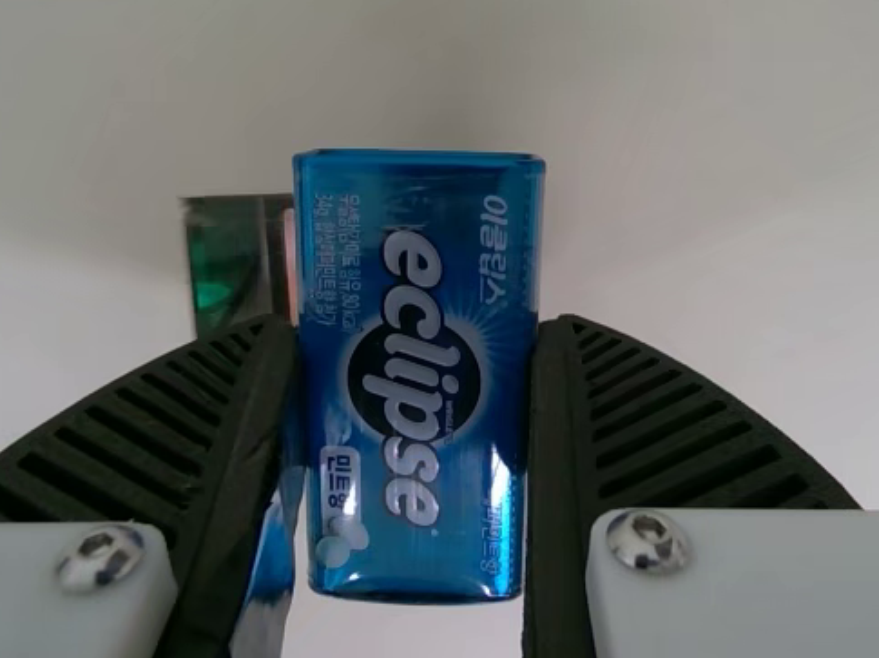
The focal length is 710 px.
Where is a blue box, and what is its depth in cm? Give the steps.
Pixel: (419, 240)
Opposite edges: (410, 601), (419, 153)
Size in pixels = sqrt((419 - 410)**2 + (601 - 153)**2) = 448 px
Real size ~ 7.3 cm
Depth = focal length * real size / size in pixels = 710 * 7.3 / 448 = 11.6 cm
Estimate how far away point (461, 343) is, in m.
0.111
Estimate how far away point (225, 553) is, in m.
0.072
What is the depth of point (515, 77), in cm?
14.8
